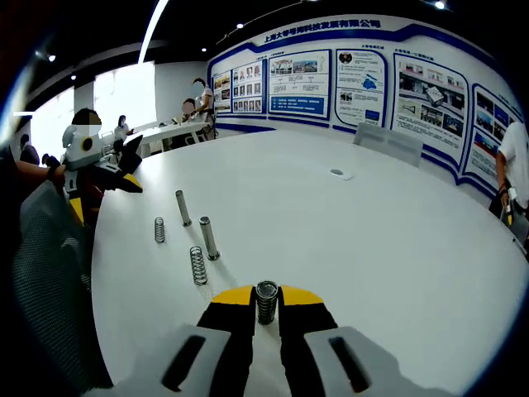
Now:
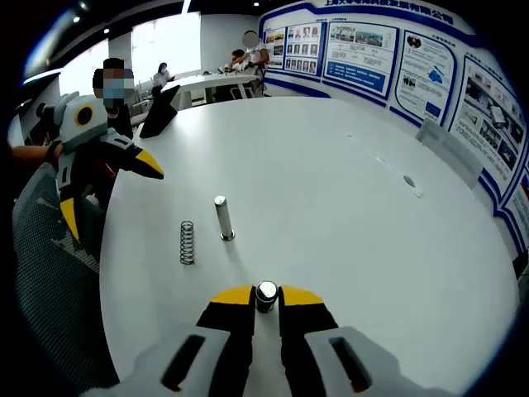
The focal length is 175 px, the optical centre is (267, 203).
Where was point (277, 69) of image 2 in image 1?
[226, 113]
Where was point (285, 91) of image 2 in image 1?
[235, 132]
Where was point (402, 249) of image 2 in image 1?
[328, 212]
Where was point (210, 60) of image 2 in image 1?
[164, 112]
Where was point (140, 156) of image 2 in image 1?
[127, 177]
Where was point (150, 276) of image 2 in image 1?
[133, 256]
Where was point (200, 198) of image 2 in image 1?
[167, 207]
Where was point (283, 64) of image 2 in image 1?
[231, 107]
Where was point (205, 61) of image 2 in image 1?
[160, 113]
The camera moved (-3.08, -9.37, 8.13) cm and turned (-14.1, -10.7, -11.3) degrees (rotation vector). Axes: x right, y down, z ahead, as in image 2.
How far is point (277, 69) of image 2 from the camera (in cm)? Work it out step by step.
Same point in image 1: (226, 113)
Lens distortion: too large to triangulate
Depth ≈ 292.2 cm
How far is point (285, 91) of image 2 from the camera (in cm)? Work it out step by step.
Same point in image 1: (235, 132)
Lens distortion: too large to triangulate
Depth ≈ 304.1 cm
